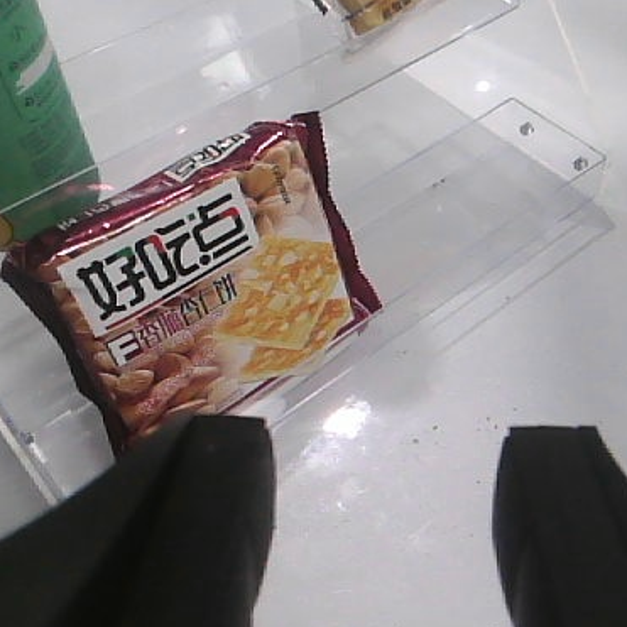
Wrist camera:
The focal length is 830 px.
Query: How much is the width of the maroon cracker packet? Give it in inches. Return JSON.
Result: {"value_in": 5}
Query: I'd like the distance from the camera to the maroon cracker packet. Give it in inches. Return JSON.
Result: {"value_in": 14}
